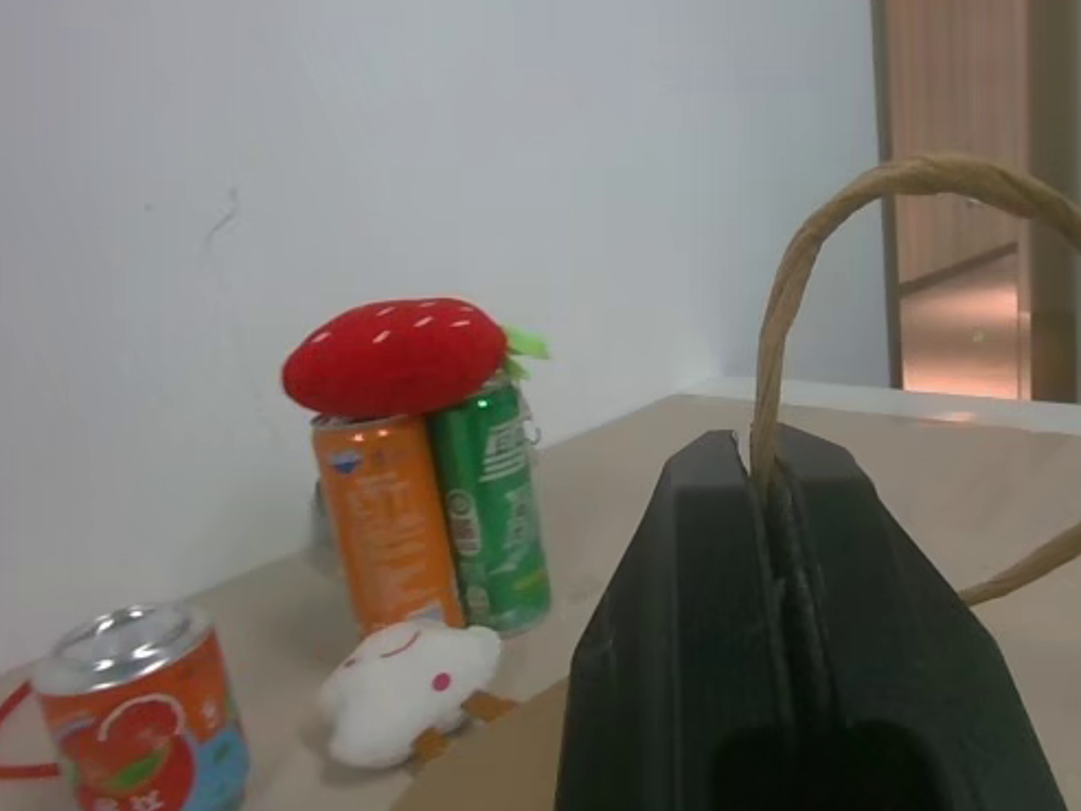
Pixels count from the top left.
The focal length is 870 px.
Find the depth of the small white soft toy. No need to be exact.
Answer: approx. 0.38 meters
how long the small white soft toy in real life
No need to be exact.
Answer: approx. 0.08 meters
